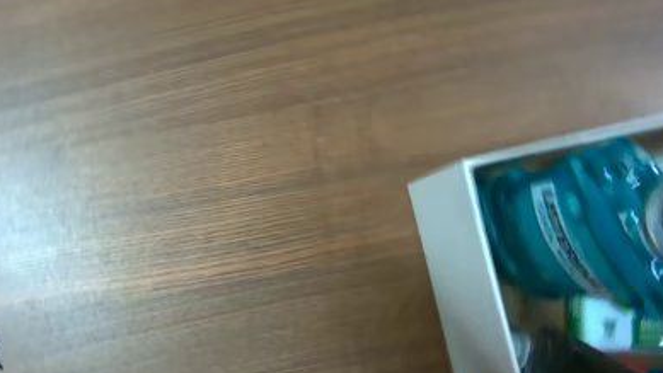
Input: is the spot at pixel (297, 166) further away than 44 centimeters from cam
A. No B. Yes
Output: A
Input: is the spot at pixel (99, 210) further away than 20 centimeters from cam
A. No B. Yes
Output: B
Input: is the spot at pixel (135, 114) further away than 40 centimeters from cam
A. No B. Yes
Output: A
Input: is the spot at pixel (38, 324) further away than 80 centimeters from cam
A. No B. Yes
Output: A
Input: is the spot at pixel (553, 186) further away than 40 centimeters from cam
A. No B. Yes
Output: A
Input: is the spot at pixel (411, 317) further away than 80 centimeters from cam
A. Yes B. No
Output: B
